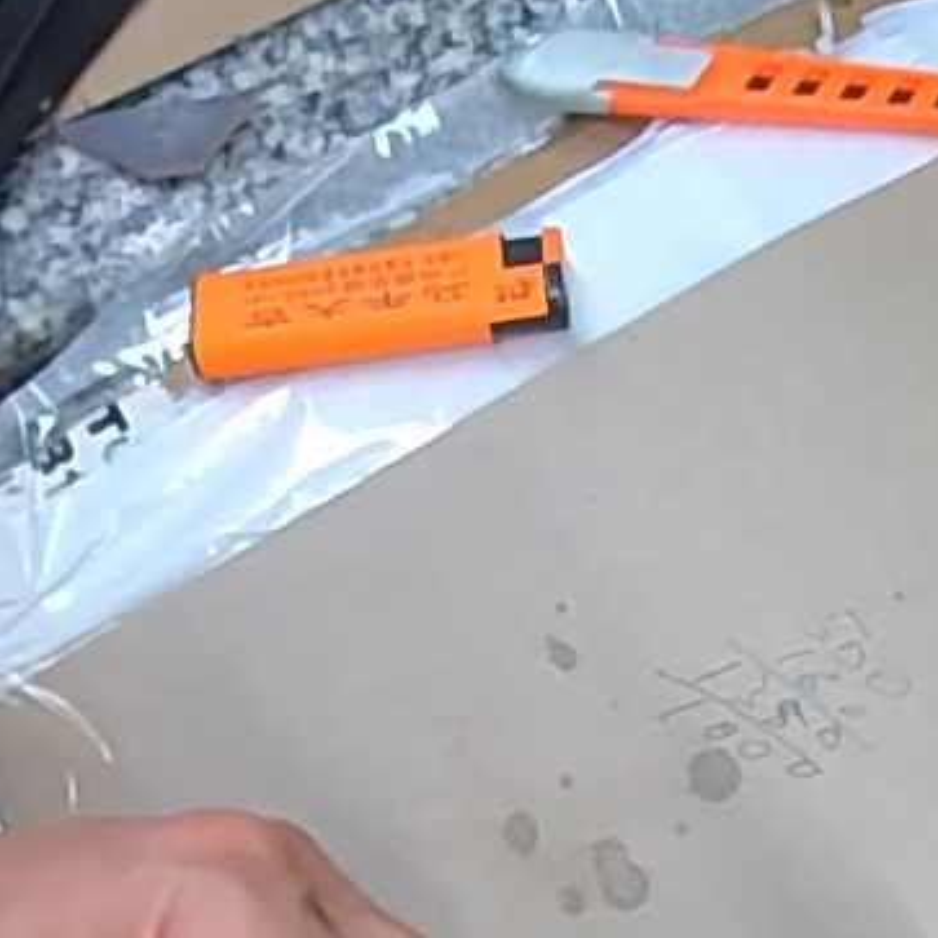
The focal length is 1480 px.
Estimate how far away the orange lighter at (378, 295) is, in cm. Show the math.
Edges: (188, 333), (565, 280)
Actual size ~ 8.2 cm
Size in pixels = sqrt((565 - 188)**2 + (333 - 280)**2) = 381 px
Depth = focal length * actual size / size in pixels = 1480 * 8.2 / 381 = 31.9 cm
